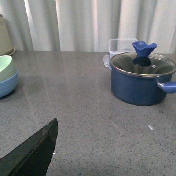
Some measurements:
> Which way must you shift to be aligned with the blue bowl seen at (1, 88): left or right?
Left.
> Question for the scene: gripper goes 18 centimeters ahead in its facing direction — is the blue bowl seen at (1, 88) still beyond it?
Yes.
